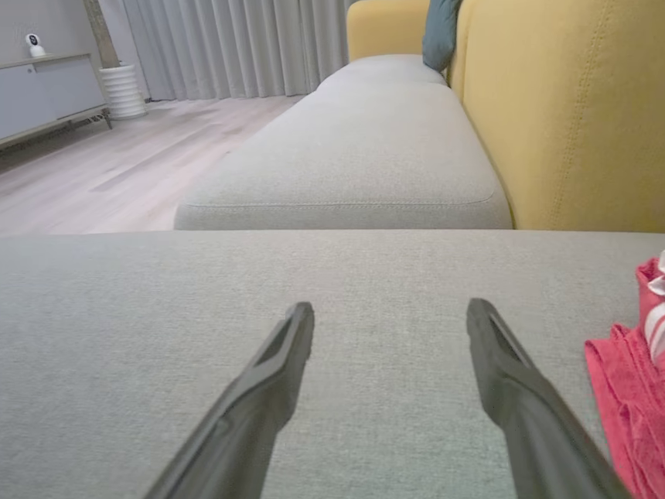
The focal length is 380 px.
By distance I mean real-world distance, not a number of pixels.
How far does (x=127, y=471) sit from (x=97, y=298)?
0.187m

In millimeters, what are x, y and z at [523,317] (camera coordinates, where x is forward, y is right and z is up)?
(252, 135, -48)

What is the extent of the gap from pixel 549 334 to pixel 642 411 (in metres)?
0.076

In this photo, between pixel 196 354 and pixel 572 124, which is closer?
pixel 196 354

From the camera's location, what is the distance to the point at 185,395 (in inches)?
9.21

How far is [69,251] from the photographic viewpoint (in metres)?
0.454

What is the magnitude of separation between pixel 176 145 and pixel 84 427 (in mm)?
2407

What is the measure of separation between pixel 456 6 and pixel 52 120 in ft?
7.770

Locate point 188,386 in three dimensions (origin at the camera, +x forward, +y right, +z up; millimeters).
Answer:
(240, -88, -84)

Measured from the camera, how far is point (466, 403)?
0.649ft

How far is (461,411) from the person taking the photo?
19.5 centimetres

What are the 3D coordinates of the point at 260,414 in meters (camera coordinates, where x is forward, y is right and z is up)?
(0.072, -0.014, -0.031)

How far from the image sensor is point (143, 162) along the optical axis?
2154mm

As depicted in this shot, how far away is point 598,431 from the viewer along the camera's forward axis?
172mm

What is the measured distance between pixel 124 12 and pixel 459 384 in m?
4.384

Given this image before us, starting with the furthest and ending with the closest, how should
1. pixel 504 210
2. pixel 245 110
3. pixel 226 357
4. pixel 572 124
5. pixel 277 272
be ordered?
pixel 245 110, pixel 504 210, pixel 572 124, pixel 277 272, pixel 226 357

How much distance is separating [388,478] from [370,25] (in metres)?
2.825

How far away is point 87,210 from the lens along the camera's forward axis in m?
1.610

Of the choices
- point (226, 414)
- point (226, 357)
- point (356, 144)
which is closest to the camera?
point (226, 414)

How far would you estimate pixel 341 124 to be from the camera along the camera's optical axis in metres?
0.855

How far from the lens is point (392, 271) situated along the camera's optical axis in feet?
1.065

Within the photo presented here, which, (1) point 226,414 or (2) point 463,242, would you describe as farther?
(2) point 463,242
